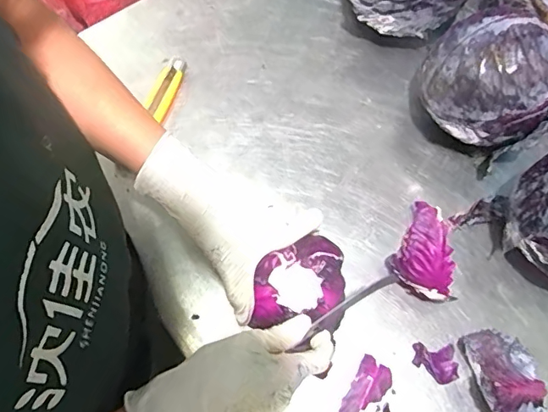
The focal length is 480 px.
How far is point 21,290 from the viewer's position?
253mm

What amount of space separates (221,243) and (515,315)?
336 mm

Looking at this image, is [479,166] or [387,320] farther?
[479,166]

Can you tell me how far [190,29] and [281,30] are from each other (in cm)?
12.0

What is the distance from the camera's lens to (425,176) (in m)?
0.572

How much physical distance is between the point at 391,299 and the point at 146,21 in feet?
1.539

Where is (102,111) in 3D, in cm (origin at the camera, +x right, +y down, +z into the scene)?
(-13.0, -7.1, 36.2)

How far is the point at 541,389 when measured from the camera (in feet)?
1.577

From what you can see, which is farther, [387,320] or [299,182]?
[299,182]

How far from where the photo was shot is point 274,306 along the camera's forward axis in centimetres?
40.8

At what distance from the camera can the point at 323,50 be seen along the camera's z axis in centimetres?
63.8

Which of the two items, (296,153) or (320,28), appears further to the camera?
(320,28)

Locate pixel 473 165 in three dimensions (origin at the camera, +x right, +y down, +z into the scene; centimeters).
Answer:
(23.6, -4.7, 58.5)

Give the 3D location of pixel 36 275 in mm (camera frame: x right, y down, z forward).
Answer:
(-132, 39, 264)

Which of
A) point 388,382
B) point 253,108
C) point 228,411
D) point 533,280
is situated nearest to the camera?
point 228,411

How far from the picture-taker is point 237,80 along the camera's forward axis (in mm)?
610

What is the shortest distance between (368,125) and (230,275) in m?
0.295

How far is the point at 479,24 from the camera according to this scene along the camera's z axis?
1.658 ft

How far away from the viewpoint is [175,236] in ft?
1.719

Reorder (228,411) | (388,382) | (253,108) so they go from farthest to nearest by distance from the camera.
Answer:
(253,108) → (388,382) → (228,411)

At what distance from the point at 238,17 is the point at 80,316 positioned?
18.83 inches

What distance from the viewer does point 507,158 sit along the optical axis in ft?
1.930

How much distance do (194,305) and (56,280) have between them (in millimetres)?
231
